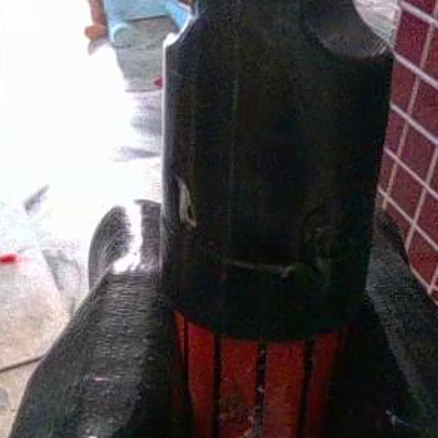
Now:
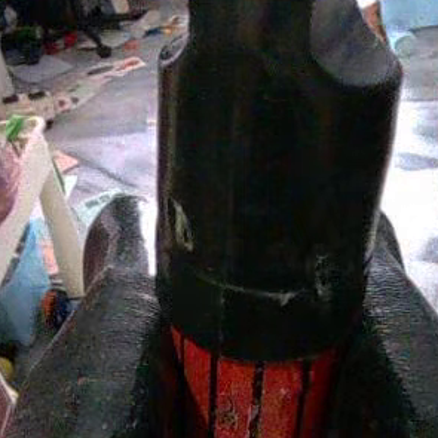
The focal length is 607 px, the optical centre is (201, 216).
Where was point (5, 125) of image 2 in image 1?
out of view
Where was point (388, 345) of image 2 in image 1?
on the gripper
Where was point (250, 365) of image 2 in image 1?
on the gripper
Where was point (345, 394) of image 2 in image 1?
on the gripper
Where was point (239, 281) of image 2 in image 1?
on the gripper
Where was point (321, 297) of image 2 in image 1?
on the gripper
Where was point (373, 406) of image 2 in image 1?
on the gripper
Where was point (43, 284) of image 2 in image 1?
out of view
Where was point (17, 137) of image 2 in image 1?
out of view
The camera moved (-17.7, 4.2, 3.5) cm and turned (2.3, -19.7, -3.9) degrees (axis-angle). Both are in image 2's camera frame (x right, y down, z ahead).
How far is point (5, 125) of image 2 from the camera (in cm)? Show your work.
Match in image 1: out of view, so can't triangulate
Estimated depth ≈ 107.2 cm
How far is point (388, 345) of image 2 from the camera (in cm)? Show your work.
Match in image 1: it moves with the camera, so can't triangulate
Estimated depth ≈ 6.4 cm
